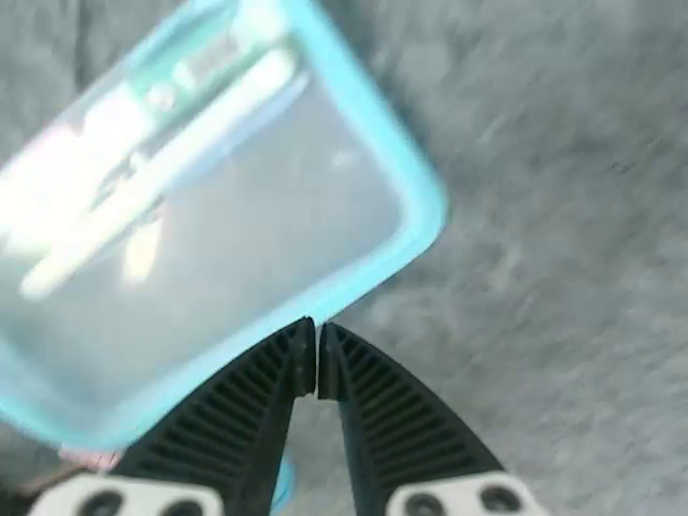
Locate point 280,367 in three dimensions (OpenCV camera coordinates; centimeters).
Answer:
(-1.7, 2.5, 11.0)

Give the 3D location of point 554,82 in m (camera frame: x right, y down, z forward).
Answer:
(0.076, -0.068, 0.187)

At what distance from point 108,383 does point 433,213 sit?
17.6 cm

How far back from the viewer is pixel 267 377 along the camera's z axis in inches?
4.15

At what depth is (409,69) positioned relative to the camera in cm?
18.4

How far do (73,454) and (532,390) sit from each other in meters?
0.239

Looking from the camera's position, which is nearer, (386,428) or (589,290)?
(386,428)

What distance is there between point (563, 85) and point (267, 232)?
0.132 meters

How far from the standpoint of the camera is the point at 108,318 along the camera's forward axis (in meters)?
0.223

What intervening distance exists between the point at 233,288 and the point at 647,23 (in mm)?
195

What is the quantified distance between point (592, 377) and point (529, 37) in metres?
0.160

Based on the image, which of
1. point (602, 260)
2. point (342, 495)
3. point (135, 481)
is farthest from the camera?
point (342, 495)

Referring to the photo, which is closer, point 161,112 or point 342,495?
point 161,112

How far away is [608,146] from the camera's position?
0.196 m

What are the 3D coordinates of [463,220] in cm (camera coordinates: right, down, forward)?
(4.7, -1.6, 20.7)

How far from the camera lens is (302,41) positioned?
17.9 cm

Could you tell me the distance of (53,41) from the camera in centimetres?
17.8

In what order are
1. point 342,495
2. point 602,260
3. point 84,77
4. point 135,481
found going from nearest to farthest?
point 135,481 < point 84,77 < point 602,260 < point 342,495

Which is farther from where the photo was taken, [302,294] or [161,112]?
[302,294]

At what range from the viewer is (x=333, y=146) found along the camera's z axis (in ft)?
0.638

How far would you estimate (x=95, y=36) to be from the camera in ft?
0.582

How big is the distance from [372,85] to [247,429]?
0.139 metres

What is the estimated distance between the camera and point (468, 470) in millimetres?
82
